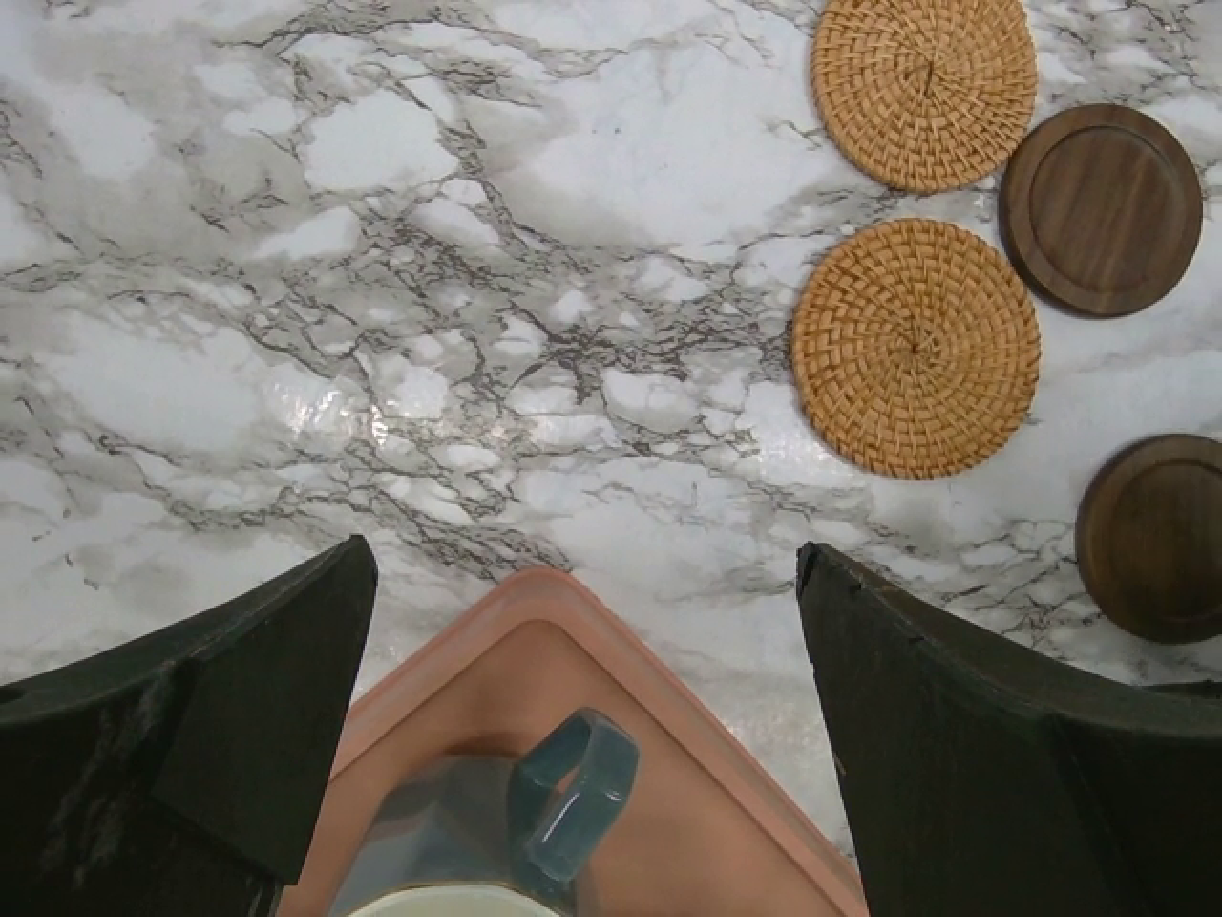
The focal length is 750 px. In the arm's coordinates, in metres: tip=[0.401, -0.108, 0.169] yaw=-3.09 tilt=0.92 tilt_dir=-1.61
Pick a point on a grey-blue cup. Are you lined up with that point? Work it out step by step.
Grey-blue cup: at (482, 820)
Going straight down, the gripper lands at: (559, 529)
Offset right in the picture ≈ -0.025 m
Offset up in the picture ≈ -0.076 m
Picture right, in the arm's axes = (cos(yaw), sin(yaw)) = (cos(-3.09), sin(-3.09)) = (-0.999, -0.052)
Picture up, in the arm's axes = (-sin(yaw), cos(yaw)) = (0.052, -0.999)
Move = offset right * picture right + offset up * picture up = -0.025 * (-0.999, -0.052) + (-0.076) * (0.052, -0.999) = (0.021, 0.077) m
New position = tip + move = (0.401, -0.108) + (0.021, 0.077) = (0.422, -0.031) m
Length of the move = sqrt(0.021^2 + 0.077^2) = 0.080 m
Lined up (within 0.02 m)? 0.080 >= 0.02, so no
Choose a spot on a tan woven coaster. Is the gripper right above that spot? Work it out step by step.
Tan woven coaster: at (913, 323)
Going straight down, the gripper lands at: (559, 529)
Offset right in the picture ≈ 0.145 m
Offset up in the picture ≈ 0.083 m
Picture right, in the arm's axes = (cos(yaw), sin(yaw)) = (cos(-3.09), sin(-3.09)) = (-0.999, -0.052)
Picture up, in the arm's axes = (-sin(yaw), cos(yaw)) = (0.052, -0.999)
Move = offset right * picture right + offset up * picture up = 0.145 * (-0.999, -0.052) + 0.083 * (0.052, -0.999) = (-0.141, -0.090) m
New position = tip + move = (0.401, -0.108) + (-0.141, -0.090) = (0.260, -0.198) m
Length of the move = sqrt((-0.141)^2 + (-0.090)^2) = 0.167 m
Lined up (within 0.02 m)? 0.167 >= 0.02, so no
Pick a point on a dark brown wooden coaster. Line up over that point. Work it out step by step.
Dark brown wooden coaster: at (1100, 190)
Going straight down, the gripper lands at: (559, 529)
Offset right in the picture ≈ 0.229 m
Offset up in the picture ≈ 0.140 m
Picture right, in the arm's axes = (cos(yaw), sin(yaw)) = (cos(-3.09), sin(-3.09)) = (-0.999, -0.052)
Picture up, in the arm's axes = (-sin(yaw), cos(yaw)) = (0.052, -0.999)
Move = offset right * picture right + offset up * picture up = 0.229 * (-0.999, -0.052) + 0.140 * (0.052, -0.999) = (-0.221, -0.152) m
New position = tip + move = (0.401, -0.108) + (-0.221, -0.152) = (0.180, -0.260) m
Length of the move = sqrt((-0.221)^2 + (-0.152)^2) = 0.268 m
Already lined up (within 0.02 m)? 0.268 >= 0.02, so no
